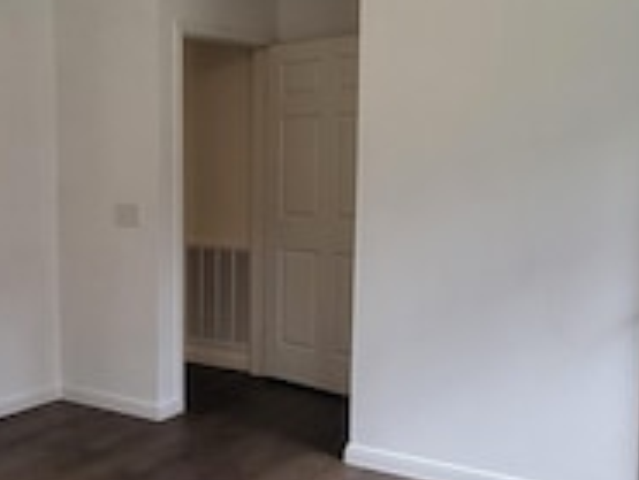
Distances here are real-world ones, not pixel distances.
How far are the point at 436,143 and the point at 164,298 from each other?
1.58 m

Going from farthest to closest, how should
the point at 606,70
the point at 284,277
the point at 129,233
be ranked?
1. the point at 284,277
2. the point at 129,233
3. the point at 606,70

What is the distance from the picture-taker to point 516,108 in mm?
3478

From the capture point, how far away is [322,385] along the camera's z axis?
5187mm

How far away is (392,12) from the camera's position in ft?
12.0

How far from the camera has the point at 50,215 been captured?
460 cm

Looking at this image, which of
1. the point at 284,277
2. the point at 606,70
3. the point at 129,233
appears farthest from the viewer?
the point at 284,277

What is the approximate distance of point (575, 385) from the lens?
3.49m

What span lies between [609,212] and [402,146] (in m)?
0.77

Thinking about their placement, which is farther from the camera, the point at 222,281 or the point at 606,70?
the point at 222,281

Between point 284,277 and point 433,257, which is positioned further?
point 284,277

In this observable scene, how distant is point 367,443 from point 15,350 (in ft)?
6.13

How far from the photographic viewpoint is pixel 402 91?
3661mm

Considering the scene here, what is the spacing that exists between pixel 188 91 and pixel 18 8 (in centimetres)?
146

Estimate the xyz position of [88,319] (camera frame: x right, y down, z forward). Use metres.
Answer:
(-1.24, 0.42, 4.59)

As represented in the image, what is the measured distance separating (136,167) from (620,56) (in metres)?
2.17

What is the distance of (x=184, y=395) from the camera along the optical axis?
4.80m

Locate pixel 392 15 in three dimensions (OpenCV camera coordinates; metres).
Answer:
(0.24, -0.87, 3.66)

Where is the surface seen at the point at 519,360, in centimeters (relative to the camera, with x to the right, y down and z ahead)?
(70, 46, 356)

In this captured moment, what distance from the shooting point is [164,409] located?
14.5 ft

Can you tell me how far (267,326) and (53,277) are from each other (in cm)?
138

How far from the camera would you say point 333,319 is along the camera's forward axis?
5.15 meters

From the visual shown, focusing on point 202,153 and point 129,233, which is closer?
point 129,233
